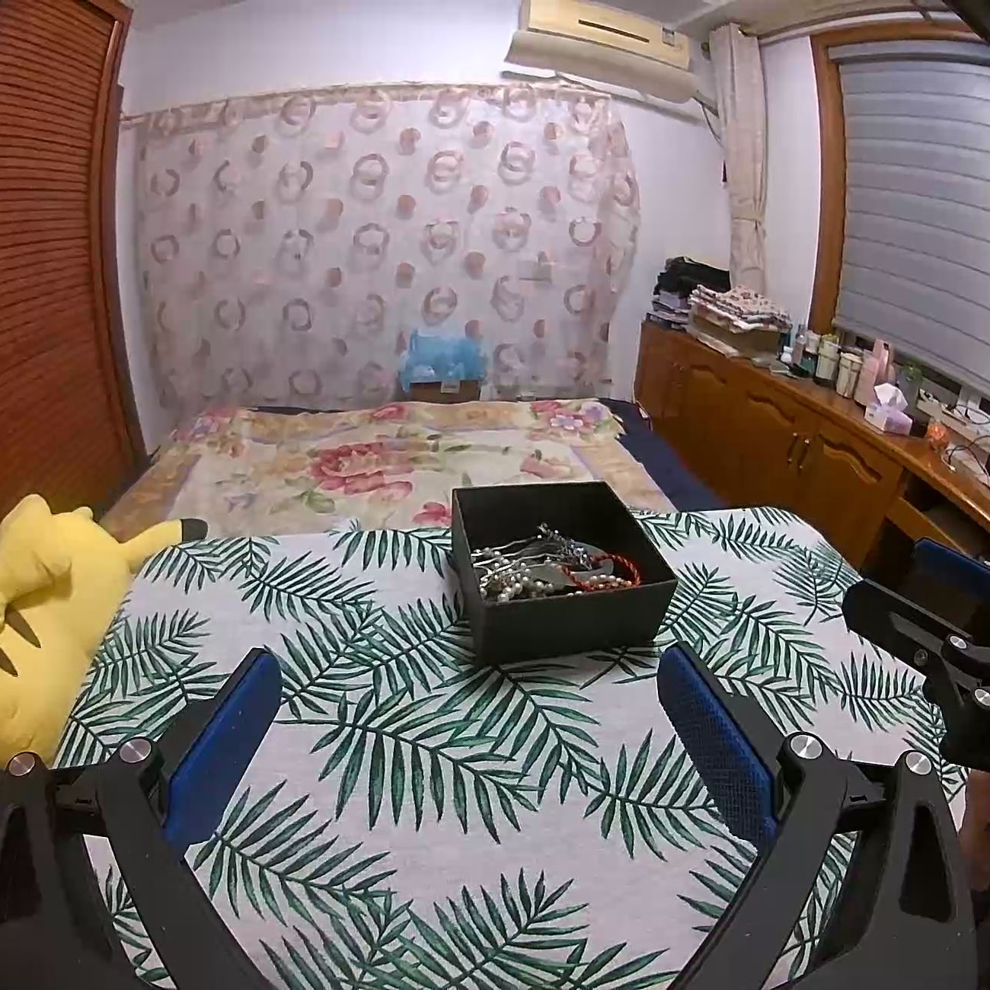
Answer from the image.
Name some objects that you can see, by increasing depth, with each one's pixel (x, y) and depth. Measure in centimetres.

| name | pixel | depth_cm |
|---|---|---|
| floral blanket | [415, 812] | 20.4 |
| black box | [591, 512] | 38.1 |
| wooden cabinet | [847, 487] | 103.5 |
| floral blanket | [241, 471] | 108.6 |
| wooden cabinet | [773, 432] | 133.6 |
| patterned curtain | [292, 247] | 165.4 |
| blue plastic bag | [427, 358] | 198.7 |

